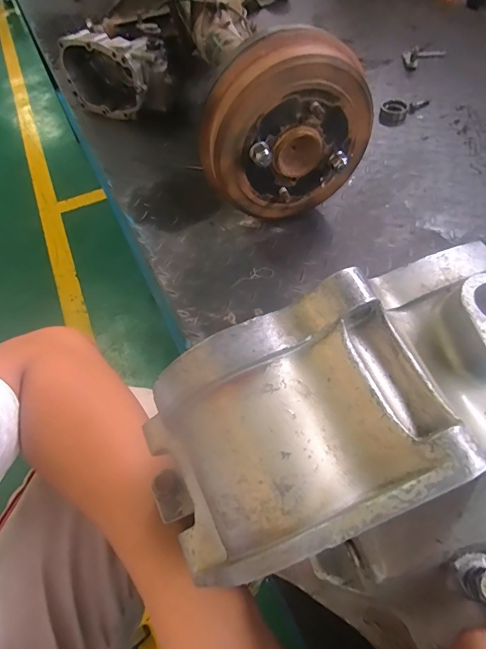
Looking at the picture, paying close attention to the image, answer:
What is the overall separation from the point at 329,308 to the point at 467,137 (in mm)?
720

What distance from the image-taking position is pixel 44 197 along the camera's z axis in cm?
166.7

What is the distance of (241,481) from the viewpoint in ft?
0.456

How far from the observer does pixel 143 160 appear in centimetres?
70.5

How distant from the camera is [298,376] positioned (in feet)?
0.492

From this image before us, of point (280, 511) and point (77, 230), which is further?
point (77, 230)

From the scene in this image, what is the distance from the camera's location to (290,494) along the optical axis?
132mm

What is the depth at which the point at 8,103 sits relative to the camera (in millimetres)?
2196

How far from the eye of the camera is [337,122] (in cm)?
47.3

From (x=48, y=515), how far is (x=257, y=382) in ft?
0.876

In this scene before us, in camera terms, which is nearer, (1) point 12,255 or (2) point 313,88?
(2) point 313,88

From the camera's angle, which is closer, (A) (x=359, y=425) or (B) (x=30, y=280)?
(A) (x=359, y=425)

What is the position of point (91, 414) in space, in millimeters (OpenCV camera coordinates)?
(-106, 63, 271)

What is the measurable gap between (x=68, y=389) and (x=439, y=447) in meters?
0.247

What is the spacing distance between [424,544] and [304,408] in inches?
3.53

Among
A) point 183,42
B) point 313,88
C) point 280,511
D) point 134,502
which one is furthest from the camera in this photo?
point 183,42

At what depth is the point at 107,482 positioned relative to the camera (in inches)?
9.78

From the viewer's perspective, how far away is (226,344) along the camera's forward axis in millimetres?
149

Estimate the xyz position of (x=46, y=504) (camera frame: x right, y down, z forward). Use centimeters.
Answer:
(-16.1, 14.8, 31.8)

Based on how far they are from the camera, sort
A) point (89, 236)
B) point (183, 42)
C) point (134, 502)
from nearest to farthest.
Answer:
point (134, 502), point (183, 42), point (89, 236)

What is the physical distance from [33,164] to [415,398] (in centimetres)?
211.0

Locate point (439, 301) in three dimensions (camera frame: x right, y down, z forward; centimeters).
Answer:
(8.6, -1.0, 16.9)

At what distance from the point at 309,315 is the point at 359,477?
61 mm
